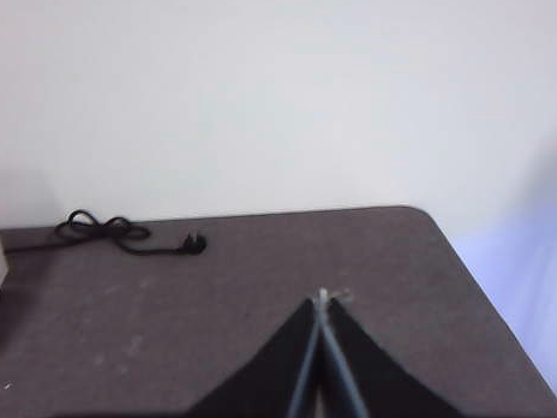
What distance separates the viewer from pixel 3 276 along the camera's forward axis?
817 mm

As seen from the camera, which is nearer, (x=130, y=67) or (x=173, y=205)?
(x=130, y=67)

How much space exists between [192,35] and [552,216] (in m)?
0.844

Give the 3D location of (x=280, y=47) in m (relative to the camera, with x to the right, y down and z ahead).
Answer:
(0.003, -0.263, 0.883)

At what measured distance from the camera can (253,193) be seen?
1.026 m

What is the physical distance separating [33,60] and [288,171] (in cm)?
44.4

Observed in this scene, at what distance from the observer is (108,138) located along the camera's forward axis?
93.0cm

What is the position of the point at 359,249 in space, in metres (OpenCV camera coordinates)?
(0.143, 0.071, 0.945)

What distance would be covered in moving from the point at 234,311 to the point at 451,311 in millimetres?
325

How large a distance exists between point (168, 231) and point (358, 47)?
1.516ft

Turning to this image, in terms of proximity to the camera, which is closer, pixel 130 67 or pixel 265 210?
pixel 130 67

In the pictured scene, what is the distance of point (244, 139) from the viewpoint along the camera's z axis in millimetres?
964

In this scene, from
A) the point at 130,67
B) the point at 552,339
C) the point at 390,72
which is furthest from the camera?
the point at 552,339

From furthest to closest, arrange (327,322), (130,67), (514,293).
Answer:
1. (514,293)
2. (130,67)
3. (327,322)

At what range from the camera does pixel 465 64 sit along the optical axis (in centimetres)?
93.4

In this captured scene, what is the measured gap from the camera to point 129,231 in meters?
0.977

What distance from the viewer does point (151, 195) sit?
39.28 inches

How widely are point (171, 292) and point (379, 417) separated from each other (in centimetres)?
78.9

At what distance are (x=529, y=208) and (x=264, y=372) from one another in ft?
3.850

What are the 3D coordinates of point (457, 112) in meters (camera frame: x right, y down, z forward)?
(0.334, -0.180, 0.984)

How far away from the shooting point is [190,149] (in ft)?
3.152

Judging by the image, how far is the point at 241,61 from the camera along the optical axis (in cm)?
89.0

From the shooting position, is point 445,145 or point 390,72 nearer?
point 390,72
